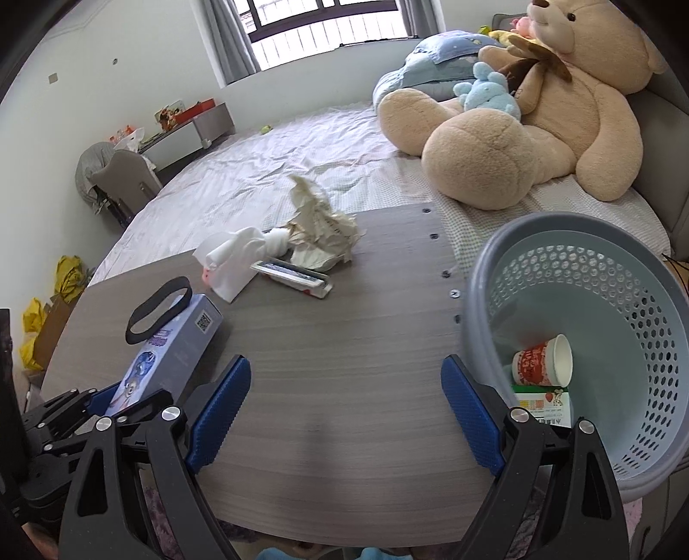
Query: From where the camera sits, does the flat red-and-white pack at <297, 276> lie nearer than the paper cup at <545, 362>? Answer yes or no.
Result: Yes.
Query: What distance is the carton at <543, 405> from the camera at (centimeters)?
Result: About 26.7 cm from the camera.
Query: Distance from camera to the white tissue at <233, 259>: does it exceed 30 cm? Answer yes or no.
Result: No.
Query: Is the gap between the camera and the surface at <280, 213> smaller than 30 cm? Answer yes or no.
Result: No.
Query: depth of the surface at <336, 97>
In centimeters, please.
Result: Its depth is about 131.5 cm.
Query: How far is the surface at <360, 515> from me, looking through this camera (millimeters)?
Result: Roughly 114 mm from the viewpoint.
